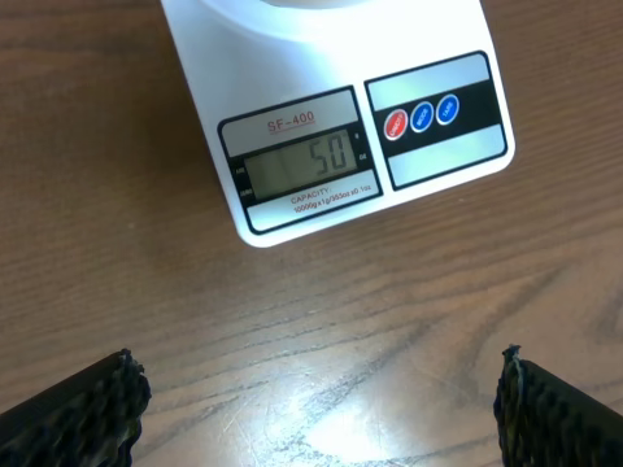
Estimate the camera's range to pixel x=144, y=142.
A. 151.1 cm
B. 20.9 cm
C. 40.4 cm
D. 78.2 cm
B. 20.9 cm
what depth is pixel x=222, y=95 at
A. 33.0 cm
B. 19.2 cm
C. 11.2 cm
B. 19.2 cm
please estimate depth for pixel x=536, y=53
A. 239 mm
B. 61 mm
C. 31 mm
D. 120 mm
A. 239 mm
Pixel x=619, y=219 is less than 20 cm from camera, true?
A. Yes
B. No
B. No
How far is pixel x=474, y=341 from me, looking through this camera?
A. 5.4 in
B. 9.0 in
B. 9.0 in
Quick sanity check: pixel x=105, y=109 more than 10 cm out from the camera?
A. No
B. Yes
B. Yes
